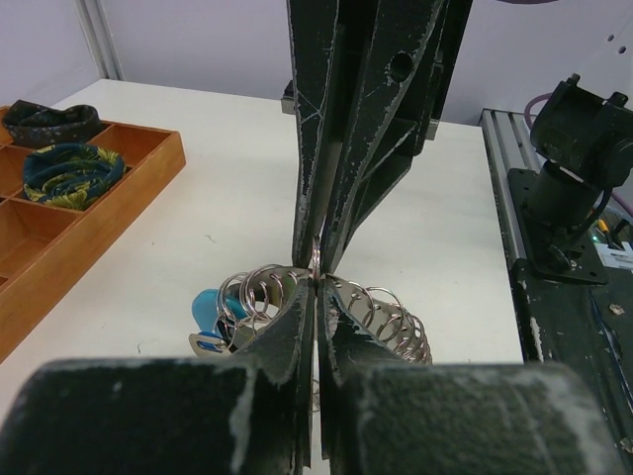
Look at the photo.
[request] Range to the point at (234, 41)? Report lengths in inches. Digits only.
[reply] 27.1
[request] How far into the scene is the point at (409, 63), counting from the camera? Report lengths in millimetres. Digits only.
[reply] 130
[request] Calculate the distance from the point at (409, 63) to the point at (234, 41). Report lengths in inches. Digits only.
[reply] 25.9
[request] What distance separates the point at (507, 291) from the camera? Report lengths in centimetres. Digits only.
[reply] 37.0
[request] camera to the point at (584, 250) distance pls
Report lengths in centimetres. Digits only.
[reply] 39.9
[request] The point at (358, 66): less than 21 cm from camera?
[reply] yes
